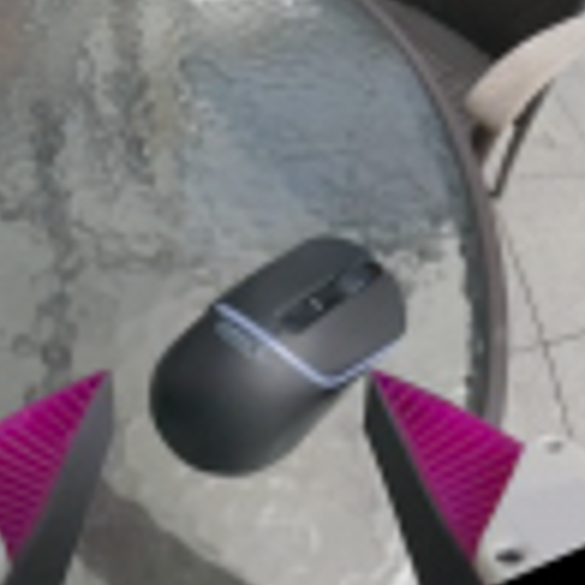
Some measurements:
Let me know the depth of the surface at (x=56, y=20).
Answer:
324 mm.
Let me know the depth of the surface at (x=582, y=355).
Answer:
1106 mm.
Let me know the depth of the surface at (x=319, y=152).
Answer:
283 mm.
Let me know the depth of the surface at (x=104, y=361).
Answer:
215 mm.
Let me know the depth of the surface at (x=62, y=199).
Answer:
251 mm.
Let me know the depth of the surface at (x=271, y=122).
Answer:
290 mm.
